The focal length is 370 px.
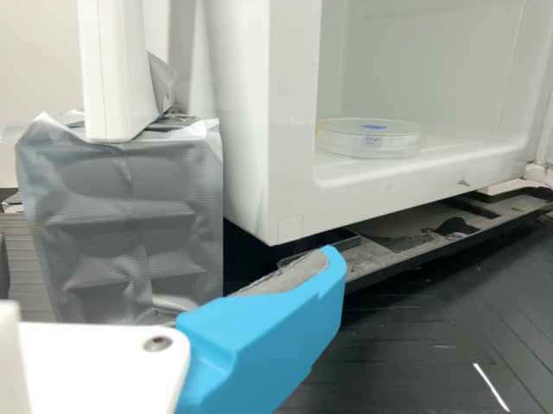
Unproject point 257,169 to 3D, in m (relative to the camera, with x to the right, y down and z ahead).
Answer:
(-0.013, -0.022, 0.218)

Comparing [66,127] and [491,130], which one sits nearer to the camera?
[66,127]

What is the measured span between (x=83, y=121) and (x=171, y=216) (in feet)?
0.249

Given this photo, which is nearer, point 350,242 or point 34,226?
point 34,226

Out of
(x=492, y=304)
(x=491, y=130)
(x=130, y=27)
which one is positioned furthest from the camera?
(x=491, y=130)

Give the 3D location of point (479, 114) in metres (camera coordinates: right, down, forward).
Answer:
(0.208, -0.097, 0.398)

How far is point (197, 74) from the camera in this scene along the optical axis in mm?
261

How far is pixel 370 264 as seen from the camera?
25.1 cm

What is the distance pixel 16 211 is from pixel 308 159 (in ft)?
1.053

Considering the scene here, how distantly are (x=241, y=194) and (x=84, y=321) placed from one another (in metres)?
0.114

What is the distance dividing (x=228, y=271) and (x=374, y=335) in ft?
0.362

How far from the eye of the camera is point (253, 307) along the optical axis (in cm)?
8.4

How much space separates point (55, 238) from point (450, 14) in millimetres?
426

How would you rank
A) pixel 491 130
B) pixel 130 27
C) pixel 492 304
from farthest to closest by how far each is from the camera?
pixel 491 130
pixel 492 304
pixel 130 27

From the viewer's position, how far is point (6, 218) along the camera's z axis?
0.367 meters

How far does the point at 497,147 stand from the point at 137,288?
1.090 ft

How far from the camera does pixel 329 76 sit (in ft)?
1.729

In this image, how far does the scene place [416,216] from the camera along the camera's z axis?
1.103 feet

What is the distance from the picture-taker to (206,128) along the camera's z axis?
19.7cm

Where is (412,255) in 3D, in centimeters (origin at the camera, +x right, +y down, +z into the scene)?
(9.0, 3.4, 25.8)

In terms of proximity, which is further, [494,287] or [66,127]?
[494,287]

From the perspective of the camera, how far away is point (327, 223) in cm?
24.8

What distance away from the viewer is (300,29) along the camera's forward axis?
0.200 meters
